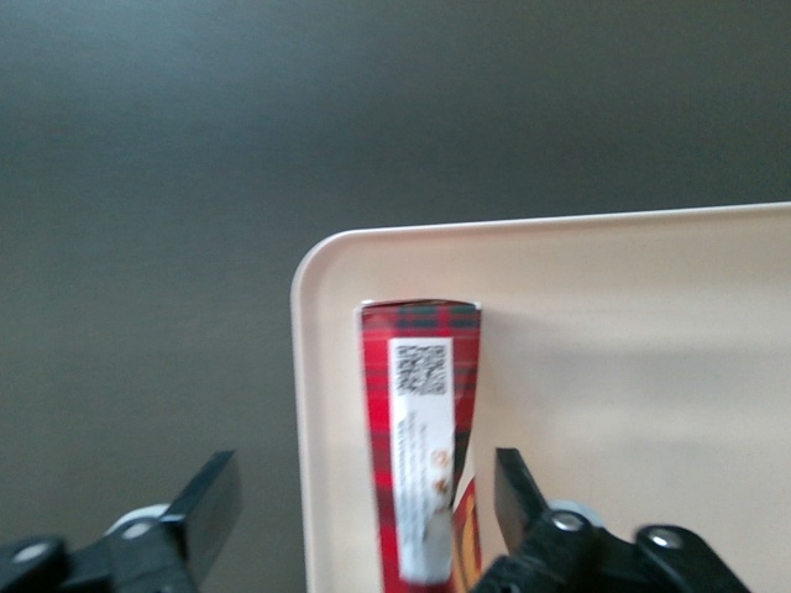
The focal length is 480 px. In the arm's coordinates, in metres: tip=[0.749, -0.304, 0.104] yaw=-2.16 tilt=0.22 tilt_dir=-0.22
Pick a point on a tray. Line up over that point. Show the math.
Tray: at (635, 346)
Going straight down, the gripper lands at: (363, 456)
Error right in the picture ≈ 0.126 m
Error up in the picture ≈ 0.030 m
Picture right, in the arm's axes = (cos(yaw), sin(yaw)) = (cos(-2.16), sin(-2.16)) = (-0.556, -0.831)
Picture up, in the arm's axes = (-sin(yaw), cos(yaw)) = (0.831, -0.556)
Move = error right × picture right + error up × picture up = 0.126 × (-0.556, -0.831) + 0.030 × (0.831, -0.556) = (-0.045, -0.121) m
New position = tip + move = (0.749, -0.304) + (-0.045, -0.121) = (0.704, -0.425) m
Length of the move = √((-0.045)² + (-0.121)²) = 0.129 m
Lined up before moving (within 0.02 m)? 0.129 ≥ 0.02, so no
